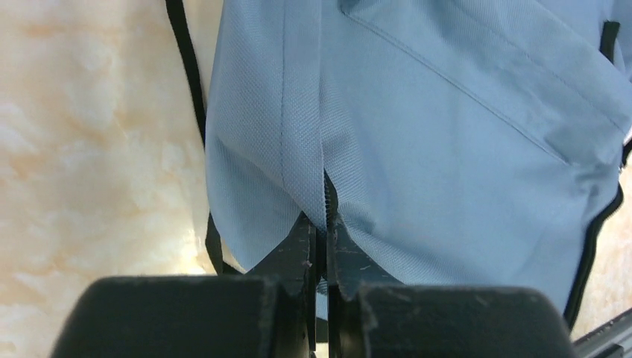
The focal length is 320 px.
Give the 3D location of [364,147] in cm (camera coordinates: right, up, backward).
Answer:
(2.9, 2.1, -21.8)

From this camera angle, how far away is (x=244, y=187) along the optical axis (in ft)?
0.51

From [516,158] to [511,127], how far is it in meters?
0.03

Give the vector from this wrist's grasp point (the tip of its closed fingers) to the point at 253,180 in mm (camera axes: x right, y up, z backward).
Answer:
(-32, 18, -5)

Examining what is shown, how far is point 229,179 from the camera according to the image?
15.5 centimetres

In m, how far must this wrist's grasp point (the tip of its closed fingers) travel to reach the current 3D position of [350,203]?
0.06

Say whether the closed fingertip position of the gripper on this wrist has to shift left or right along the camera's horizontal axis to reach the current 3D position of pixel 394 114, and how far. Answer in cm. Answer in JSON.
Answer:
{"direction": "right", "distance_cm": 5.2}

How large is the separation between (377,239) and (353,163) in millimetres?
59

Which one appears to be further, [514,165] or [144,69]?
[514,165]

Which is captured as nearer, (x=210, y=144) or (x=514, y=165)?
(x=210, y=144)

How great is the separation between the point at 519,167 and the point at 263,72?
233mm

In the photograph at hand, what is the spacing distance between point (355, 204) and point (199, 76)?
0.431ft

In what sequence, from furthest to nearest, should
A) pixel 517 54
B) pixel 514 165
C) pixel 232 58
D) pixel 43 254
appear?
pixel 514 165
pixel 517 54
pixel 43 254
pixel 232 58

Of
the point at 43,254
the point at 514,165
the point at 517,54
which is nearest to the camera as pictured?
the point at 43,254

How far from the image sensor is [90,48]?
0.591 feet

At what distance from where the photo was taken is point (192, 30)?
0.20 m

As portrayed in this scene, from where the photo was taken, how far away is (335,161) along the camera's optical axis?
20.1 cm

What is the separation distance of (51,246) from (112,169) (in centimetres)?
5.4

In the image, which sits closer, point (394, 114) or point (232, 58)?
point (232, 58)

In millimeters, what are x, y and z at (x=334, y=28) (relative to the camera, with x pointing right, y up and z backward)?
(8, 97, -208)

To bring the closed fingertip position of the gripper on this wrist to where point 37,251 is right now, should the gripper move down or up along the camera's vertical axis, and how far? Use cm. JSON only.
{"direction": "down", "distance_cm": 2.2}

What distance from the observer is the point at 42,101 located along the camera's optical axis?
6.83 inches

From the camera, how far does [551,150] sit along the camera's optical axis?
263mm

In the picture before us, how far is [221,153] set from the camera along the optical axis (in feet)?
0.51

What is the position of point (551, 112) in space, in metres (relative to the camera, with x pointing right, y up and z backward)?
(0.178, 0.052, -0.247)

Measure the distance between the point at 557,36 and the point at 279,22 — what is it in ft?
0.66

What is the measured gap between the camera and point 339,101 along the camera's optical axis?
0.21 metres
